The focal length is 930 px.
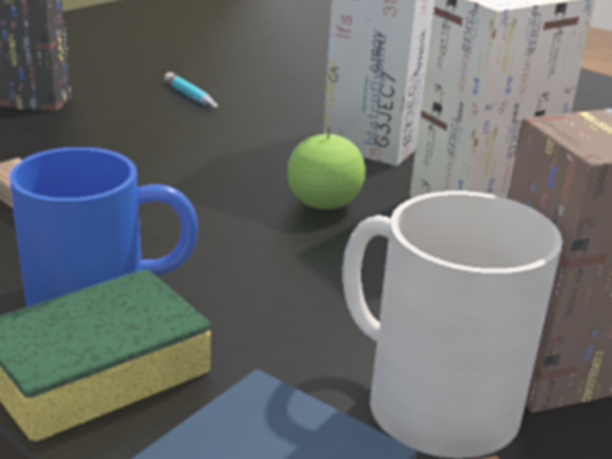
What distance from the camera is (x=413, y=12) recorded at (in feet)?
2.459

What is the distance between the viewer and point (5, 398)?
495mm

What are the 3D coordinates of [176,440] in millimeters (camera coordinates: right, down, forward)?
(-67, 110, 475)

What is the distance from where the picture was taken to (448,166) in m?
0.711

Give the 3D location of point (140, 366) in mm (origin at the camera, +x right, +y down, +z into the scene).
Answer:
(-91, 75, 503)

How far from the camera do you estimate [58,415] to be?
0.480m

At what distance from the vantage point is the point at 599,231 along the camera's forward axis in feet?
1.556

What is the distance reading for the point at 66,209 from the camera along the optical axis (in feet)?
1.739

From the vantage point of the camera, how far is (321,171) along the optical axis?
70.0cm

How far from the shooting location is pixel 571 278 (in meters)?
0.484

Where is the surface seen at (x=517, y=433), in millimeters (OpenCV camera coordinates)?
(116, 112, 508)

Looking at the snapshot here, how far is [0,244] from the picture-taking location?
660 millimetres
